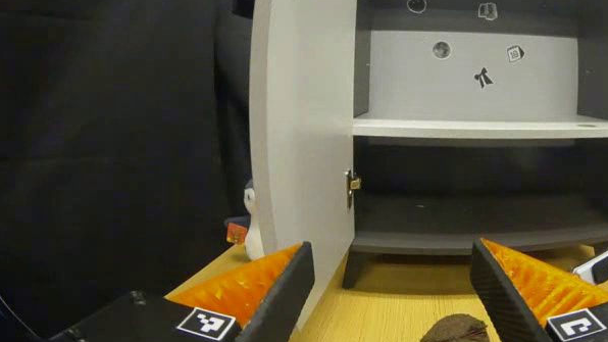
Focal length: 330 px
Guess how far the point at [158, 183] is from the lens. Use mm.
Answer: 817 millimetres
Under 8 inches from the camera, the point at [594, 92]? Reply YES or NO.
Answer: NO
